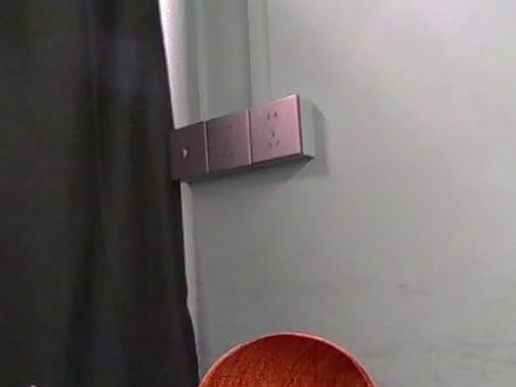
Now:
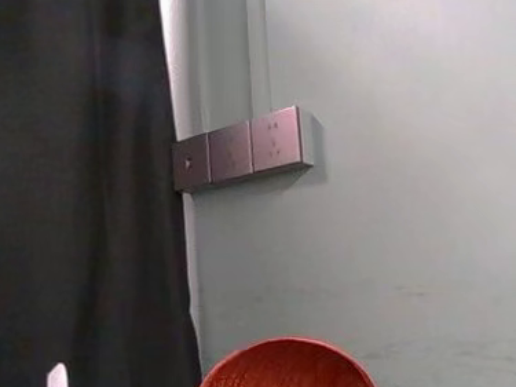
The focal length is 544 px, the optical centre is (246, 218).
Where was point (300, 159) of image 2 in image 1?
[300, 150]
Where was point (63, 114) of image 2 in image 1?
[58, 102]
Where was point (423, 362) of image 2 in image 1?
[424, 363]
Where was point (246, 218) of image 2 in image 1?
[246, 210]
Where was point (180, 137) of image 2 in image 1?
[178, 124]
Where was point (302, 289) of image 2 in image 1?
[301, 284]
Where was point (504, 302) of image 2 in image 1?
[509, 303]
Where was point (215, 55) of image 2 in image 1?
[214, 40]
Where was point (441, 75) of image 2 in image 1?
[448, 64]
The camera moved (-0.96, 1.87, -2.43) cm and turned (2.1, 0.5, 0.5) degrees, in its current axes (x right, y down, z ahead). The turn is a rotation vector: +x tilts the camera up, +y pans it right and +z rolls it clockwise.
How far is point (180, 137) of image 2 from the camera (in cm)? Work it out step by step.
In image 1: (178, 124)
Lens distortion: small
Without the rotation = (178, 124) rotated by (-2.1, -0.5, -0.5) degrees = (173, 145)
Parallax in y = 145 − 137 = 8 px, too small to triangulate
Estimated depth ≈ 97.5 cm
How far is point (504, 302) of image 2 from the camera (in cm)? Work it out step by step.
In image 1: (509, 303)
Lens distortion: small
Without the rotation = (509, 303) rotated by (-2.1, -0.5, -0.5) degrees = (506, 321)
Parallax in y = 321 − 302 = 19 px
Pixels from centre = 321 − 218 = 103 px
Depth = (focal length × move down − pixels from centre × move ahead) / parallax = (544 × 1.87 − 103 × (-2.43)) / 19 = (1017.28 − (-250.29)) / 19 = 1267.57 / 19 = 66.7 cm
